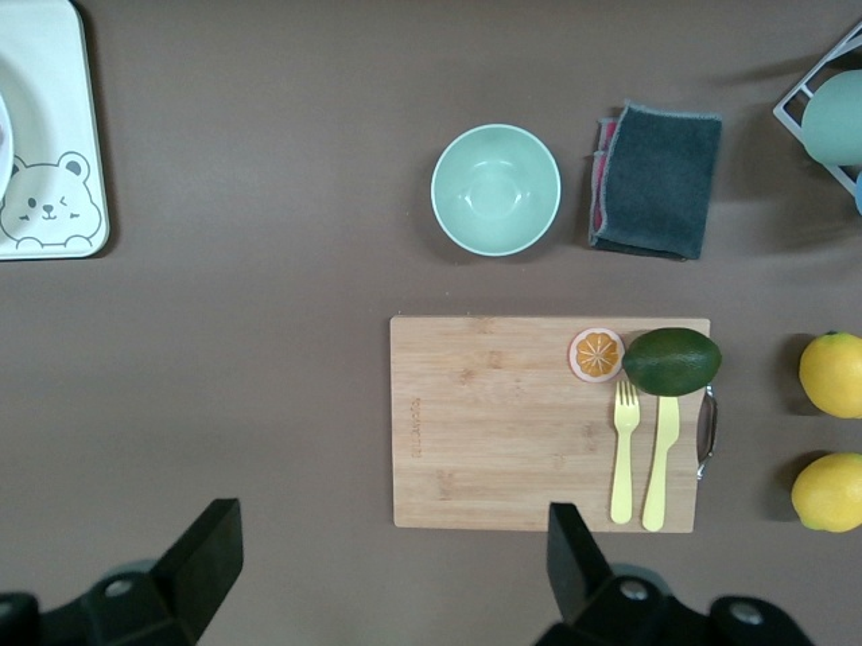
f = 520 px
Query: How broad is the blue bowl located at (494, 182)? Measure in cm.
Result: approximately 12 cm
